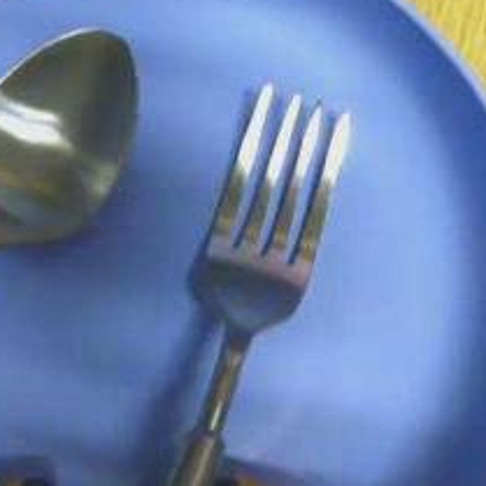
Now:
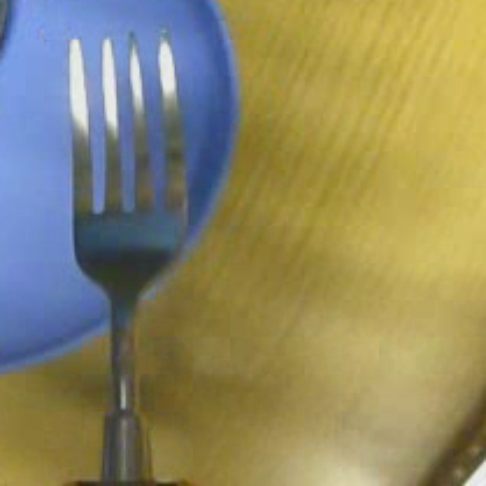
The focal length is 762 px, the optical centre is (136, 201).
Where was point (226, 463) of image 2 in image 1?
out of view
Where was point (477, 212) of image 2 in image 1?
out of view
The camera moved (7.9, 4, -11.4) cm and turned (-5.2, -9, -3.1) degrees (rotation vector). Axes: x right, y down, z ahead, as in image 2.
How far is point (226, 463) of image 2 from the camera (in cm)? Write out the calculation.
Match in image 1: out of view, so can't triangulate
Estimated depth ≈ 24.6 cm
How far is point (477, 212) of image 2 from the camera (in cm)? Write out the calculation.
Match in image 1: out of view, so can't triangulate
Estimated depth ≈ 25.2 cm
